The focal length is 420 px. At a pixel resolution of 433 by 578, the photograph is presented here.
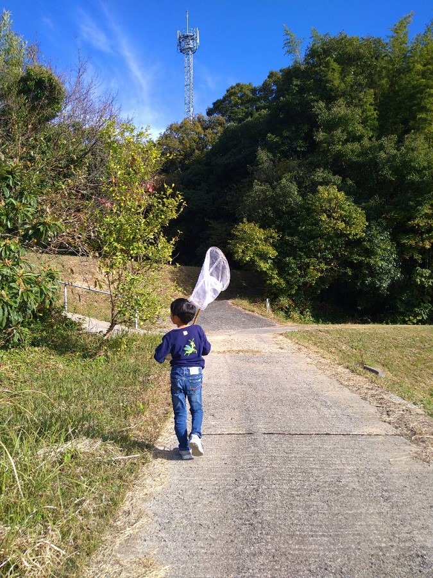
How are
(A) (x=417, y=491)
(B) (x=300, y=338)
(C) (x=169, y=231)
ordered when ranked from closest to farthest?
1. (A) (x=417, y=491)
2. (B) (x=300, y=338)
3. (C) (x=169, y=231)

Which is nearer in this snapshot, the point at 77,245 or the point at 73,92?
the point at 77,245

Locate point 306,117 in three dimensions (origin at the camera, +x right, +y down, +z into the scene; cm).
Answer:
(527, -1008, 2486)

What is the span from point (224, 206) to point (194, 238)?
219 inches

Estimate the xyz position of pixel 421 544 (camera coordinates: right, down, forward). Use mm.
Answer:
(1240, 1545, 2564)

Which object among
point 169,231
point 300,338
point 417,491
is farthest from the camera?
point 169,231

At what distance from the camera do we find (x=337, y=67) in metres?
23.8

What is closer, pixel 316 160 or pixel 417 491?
pixel 417 491

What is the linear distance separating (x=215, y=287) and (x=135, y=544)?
259cm

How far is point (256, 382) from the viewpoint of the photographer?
273 inches

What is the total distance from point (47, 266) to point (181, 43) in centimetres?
3780

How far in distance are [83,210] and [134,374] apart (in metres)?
4.75

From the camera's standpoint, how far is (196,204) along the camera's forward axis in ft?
97.2

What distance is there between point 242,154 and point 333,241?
9937 mm

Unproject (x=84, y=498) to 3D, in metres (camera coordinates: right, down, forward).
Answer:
(-0.90, 1.43, 2.89)

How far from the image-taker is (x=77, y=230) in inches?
323

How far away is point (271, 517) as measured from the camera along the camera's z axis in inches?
113

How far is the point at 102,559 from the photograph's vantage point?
2400 millimetres

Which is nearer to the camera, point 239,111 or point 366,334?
point 366,334

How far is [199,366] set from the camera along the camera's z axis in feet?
12.7

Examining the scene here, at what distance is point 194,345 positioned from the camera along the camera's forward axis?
151 inches

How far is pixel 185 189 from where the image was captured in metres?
31.3

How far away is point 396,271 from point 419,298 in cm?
211
